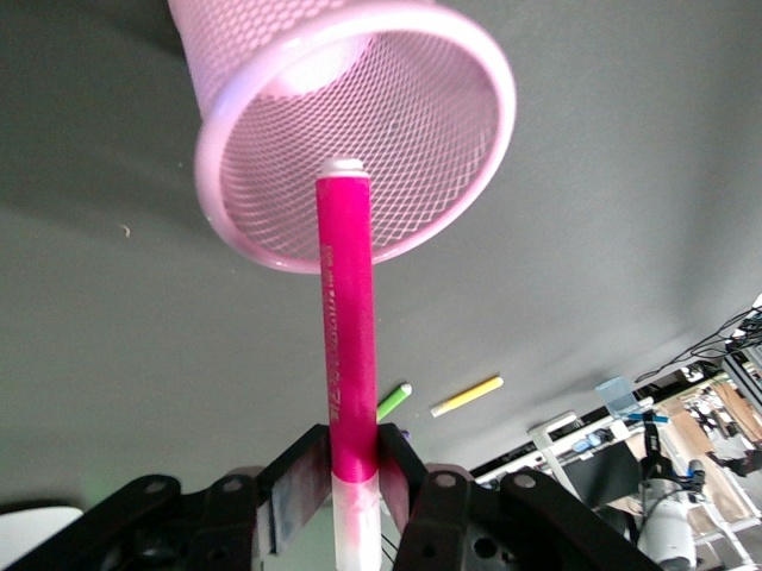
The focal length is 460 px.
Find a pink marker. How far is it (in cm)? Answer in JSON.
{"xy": [342, 181], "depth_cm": 11.6}
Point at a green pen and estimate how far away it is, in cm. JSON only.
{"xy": [403, 391], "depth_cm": 61.3}
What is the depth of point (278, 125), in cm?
19.3
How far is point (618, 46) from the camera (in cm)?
25.6
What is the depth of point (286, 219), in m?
0.160
